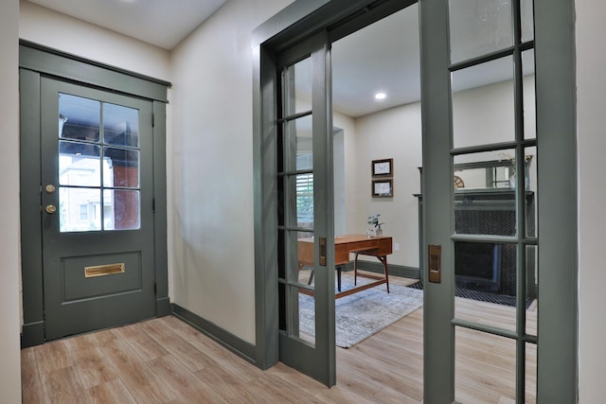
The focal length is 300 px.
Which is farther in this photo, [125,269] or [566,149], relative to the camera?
[125,269]

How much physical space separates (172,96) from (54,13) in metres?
1.08

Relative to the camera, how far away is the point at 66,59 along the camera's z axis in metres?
2.61

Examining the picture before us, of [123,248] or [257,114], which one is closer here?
[257,114]

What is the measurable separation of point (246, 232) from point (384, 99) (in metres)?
3.46

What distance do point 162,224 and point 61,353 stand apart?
1.30 m

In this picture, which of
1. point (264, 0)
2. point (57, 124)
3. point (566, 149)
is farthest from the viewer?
point (57, 124)

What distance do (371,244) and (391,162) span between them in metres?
1.87

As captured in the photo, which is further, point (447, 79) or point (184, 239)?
point (184, 239)

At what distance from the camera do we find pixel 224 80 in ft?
8.05

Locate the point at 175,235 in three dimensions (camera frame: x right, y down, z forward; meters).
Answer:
(-1.34, 0.35, 3.14)

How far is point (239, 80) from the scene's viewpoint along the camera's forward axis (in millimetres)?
2312

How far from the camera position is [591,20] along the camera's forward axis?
934mm

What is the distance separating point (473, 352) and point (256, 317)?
1.37 meters

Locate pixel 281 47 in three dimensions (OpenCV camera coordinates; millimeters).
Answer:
(-150, -1089, 2107)

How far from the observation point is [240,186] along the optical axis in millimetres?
2312

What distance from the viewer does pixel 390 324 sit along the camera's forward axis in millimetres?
2918

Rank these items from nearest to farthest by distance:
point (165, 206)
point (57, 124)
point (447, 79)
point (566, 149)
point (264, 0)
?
point (566, 149) → point (447, 79) → point (264, 0) → point (57, 124) → point (165, 206)

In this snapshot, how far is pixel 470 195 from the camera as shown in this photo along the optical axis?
128 cm

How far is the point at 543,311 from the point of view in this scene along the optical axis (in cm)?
108

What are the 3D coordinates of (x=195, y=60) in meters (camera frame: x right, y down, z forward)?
(-1.01, -1.34, 2.81)

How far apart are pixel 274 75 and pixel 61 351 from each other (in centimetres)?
270

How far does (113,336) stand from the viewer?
2.62m
